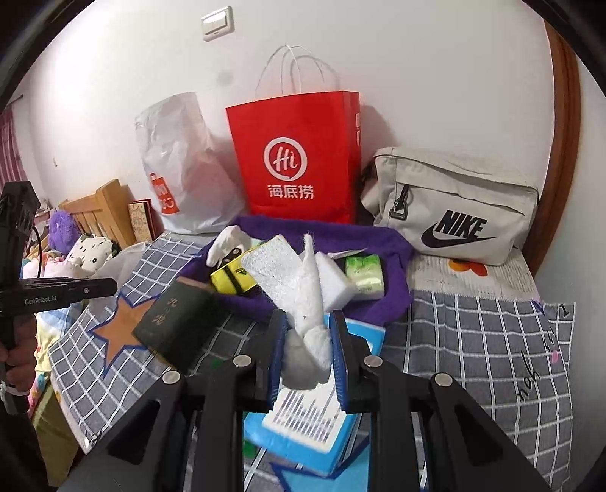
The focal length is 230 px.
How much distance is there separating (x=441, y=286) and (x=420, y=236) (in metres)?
0.09

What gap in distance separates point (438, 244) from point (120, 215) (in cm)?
111.6

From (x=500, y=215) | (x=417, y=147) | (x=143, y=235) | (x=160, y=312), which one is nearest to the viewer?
(x=160, y=312)

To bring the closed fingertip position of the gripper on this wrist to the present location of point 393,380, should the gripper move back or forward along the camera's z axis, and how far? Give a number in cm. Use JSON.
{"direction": "back", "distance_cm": 6.3}

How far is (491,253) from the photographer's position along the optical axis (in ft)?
1.08

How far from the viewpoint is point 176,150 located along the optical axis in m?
0.36

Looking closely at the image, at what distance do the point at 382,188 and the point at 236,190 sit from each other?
31.4 centimetres

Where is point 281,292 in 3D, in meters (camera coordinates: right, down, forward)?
(-0.015, 0.019, 0.128)

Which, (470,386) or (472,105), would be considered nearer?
(470,386)

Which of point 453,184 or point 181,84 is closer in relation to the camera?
point 453,184

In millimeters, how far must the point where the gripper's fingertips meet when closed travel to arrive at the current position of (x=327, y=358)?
33

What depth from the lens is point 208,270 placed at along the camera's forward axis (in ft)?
1.27

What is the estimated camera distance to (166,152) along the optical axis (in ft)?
1.20

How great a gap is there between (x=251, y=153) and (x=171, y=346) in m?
0.36

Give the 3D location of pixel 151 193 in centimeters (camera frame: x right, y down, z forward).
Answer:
(-39.4, -16.0, 47.6)

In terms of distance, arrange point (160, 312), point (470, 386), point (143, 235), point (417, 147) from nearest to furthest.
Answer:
point (470, 386) → point (160, 312) → point (417, 147) → point (143, 235)

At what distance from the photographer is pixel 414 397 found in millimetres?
61

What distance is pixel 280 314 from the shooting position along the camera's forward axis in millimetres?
109

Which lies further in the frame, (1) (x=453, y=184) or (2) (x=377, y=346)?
(1) (x=453, y=184)

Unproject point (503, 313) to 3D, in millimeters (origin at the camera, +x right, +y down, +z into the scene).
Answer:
(309, 89, 264)

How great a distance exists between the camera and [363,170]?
0.45 meters

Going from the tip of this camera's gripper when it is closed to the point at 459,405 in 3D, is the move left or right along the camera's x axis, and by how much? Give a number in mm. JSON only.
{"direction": "right", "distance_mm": 46}

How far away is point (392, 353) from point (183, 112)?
526 mm

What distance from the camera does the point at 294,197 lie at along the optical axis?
1.434ft

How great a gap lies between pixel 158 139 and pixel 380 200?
0.45 m

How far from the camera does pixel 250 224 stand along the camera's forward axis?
1.551 feet

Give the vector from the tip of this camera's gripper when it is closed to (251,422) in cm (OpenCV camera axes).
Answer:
(-5.1, 10.9, 3.4)
